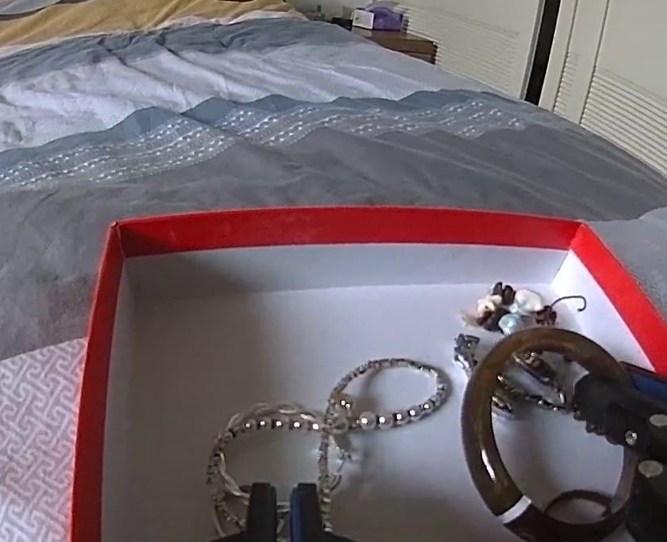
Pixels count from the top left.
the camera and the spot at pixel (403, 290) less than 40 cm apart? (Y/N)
Y

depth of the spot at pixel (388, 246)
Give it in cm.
19.5 cm

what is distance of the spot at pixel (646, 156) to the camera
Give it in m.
0.995 m

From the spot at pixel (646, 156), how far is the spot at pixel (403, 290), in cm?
111.5 cm

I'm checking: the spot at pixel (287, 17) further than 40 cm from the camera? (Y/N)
Y

